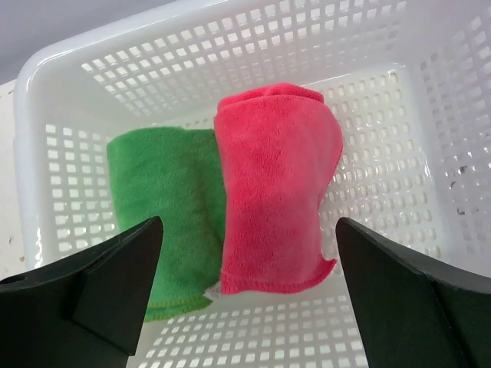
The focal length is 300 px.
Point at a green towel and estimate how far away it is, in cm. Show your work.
Position in the image: (164, 169)
Edges: (157, 128), (188, 311)
Span in pixels = √((188 − 157)² + (311 − 128)²) = 186 px
Real span ≈ 14.7 cm
Depth = focal length × real span ÷ span in pixels = 300 × 14.7 ÷ 186 = 23.7 cm
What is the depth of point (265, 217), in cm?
20.4
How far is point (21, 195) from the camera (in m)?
0.214
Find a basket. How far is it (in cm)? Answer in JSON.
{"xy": [400, 69], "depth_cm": 27.1}
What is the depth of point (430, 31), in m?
0.239
